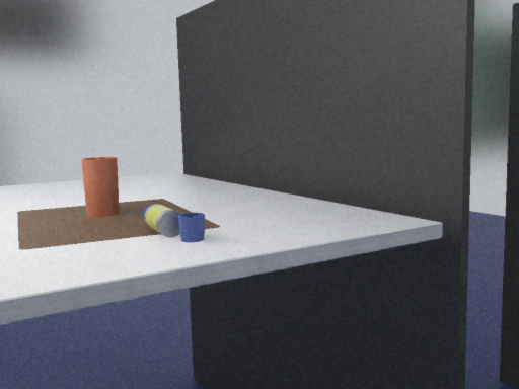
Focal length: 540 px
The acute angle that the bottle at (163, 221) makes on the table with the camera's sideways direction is 63°.
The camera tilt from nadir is 82°.
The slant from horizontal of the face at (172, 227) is 90°.
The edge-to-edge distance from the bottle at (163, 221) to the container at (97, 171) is 6 inches.
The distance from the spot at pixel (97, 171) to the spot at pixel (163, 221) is 11 inches.
